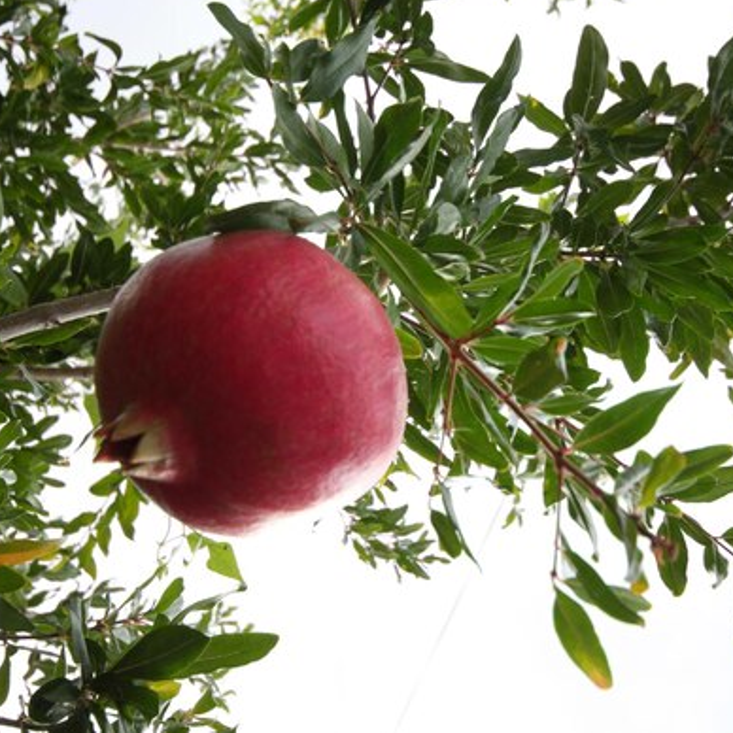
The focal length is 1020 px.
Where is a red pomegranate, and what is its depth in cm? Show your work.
Location: (248, 382)
Edges: (97, 363), (407, 397)
Size in the image = √((407 - 97)² + (397 - 363)²) = 312 px
Physical size ≈ 9.0 cm
Depth = focal length × physical size / size in the image = 1020 × 9.0 / 312 = 29.4 cm
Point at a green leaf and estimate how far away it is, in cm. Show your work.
Location: (272, 218)
Edges: (208, 221), (337, 218)
Size in the image = √((337 - 208)² + (221 - 218)²) = 129 px
Physical size ≈ 4.2 cm
Depth = focal length × physical size / size in the image = 1020 × 4.2 / 129 = 33.2 cm
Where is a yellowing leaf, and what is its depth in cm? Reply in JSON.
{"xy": [17, 550], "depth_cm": 45.3}
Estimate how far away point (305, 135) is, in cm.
36.1
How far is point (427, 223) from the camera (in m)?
0.384
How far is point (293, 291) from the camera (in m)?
0.299
